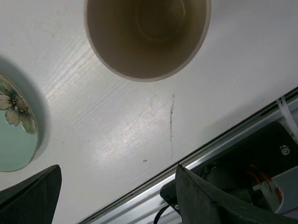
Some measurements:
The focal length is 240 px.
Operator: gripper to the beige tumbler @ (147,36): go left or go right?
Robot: right
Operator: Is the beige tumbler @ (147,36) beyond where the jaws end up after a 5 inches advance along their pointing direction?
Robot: yes
